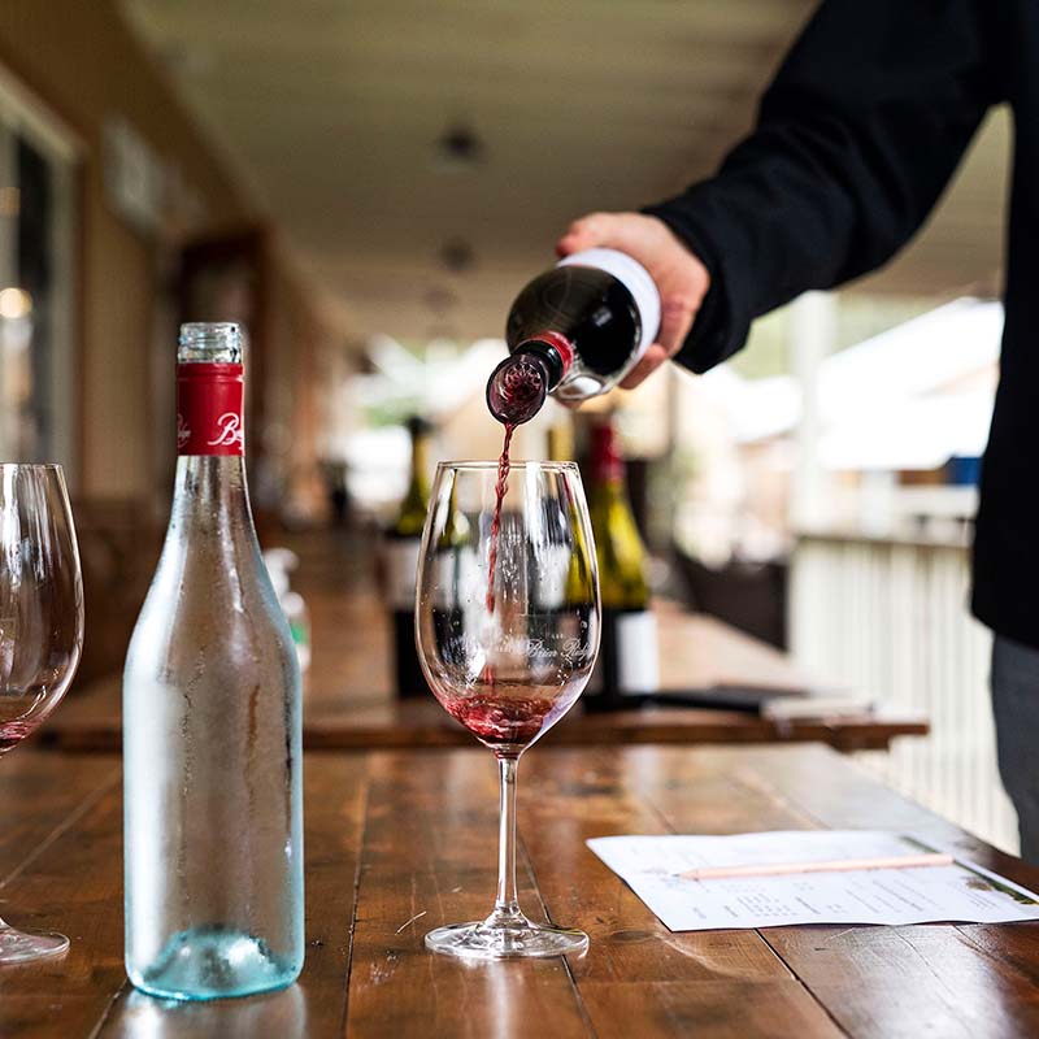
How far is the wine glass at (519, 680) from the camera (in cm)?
67.3
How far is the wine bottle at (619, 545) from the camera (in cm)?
166.2
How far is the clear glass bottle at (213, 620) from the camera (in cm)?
60.1
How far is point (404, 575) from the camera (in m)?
1.88
